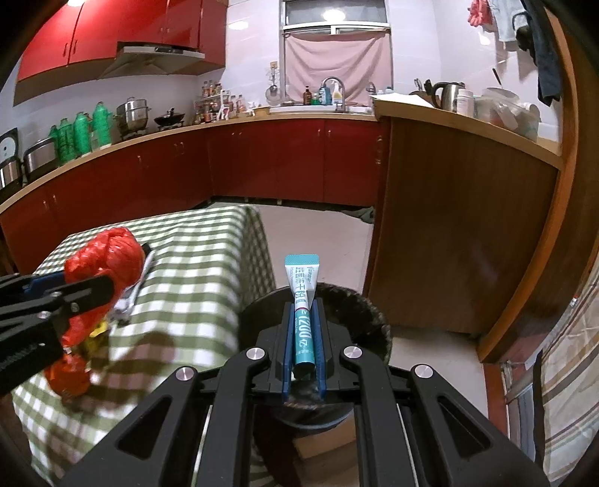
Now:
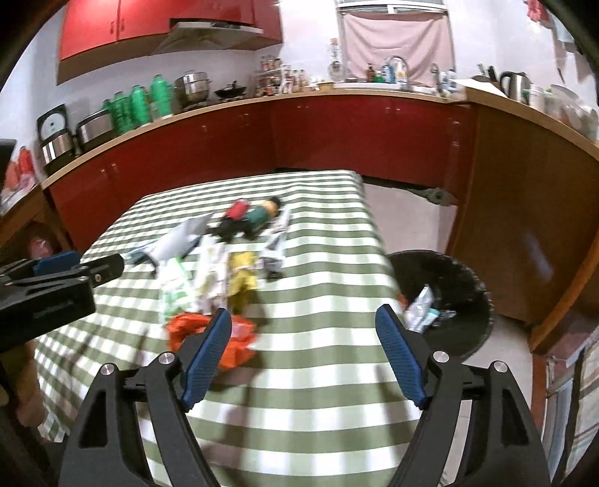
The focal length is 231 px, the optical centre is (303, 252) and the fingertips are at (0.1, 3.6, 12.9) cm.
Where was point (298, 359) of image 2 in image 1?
[120, 396]
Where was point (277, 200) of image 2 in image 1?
[148, 246]
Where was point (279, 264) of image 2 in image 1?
[124, 312]
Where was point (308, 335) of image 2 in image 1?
[129, 377]
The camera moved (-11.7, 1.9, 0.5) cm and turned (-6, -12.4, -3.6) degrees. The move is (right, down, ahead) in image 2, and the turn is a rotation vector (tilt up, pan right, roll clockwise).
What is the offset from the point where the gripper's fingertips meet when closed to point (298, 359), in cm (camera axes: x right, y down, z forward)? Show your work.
Match in image 1: (120, 396)
Lens distortion: too large to triangulate
Estimated depth ~ 14.0 cm
Right of the camera ~ -0.3 cm
Down from the camera ~ 7.0 cm
From the fingertips = (right, down, depth) - fingertips = (-0.3, 7.0, 14.0) - (0.1, 3.6, 12.9) = (-0.4, 3.4, 1.1) cm
Between the fingers? no
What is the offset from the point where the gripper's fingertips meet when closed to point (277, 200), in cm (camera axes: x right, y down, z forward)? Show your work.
Match in image 1: (148, 246)
Lens distortion: too large to triangulate
Estimated depth ~ 29.4 cm
Right of the camera = (x - centre x) * depth / focal length = (277 - 303) * 29.4 / 231 = -3.3 cm
Down from the camera = (y - centre y) * depth / focal length = (200 - 252) * 29.4 / 231 = -6.6 cm
From the fingertips = (right, down, depth) - fingertips = (-3.3, -6.6, 29.4) - (0.1, 3.6, 12.9) = (-3.4, -10.2, 16.5) cm
Between the fingers? no
